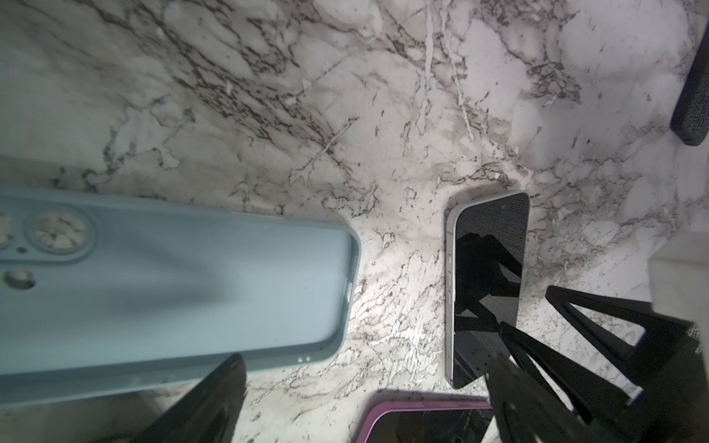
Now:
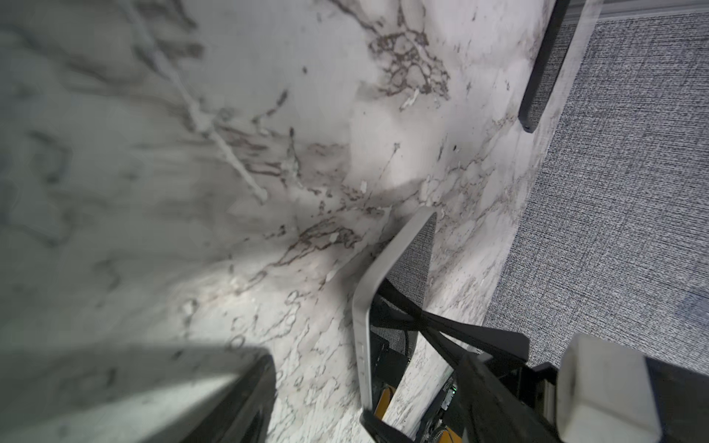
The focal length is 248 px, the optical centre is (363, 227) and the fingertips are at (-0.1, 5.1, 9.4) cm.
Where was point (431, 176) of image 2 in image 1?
[566, 159]
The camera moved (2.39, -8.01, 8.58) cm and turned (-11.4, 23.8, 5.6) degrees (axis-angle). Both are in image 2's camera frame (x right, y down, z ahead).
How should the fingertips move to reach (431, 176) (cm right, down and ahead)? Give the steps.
In image 1: (566, 159)
Lens distortion: small
Corrected for the turn = (566, 159) rotated by (11.4, -23.8, -5.6) degrees = (432, 109)
Parallax in y = 109 - 176 = -67 px
Pixels from centre = 109 - 227 = -118 px
Depth = (focal length * move down - pixels from centre * move ahead) / parallax = (248 * (-8.01) - (-118) * 8.58) / (-67) = (-1986.48 - (-1012.44)) / (-67) = -974.04 / (-67) = 14.5 cm
Right of the camera: about 4.0 cm
Down from the camera: about -2.8 cm
Offset = (right, down, depth) - fingertips = (4.0, -2.8, 14.5) - (-0.1, 5.1, 9.4) = (4.1, -7.9, 5.1) cm
Between the fingers? no
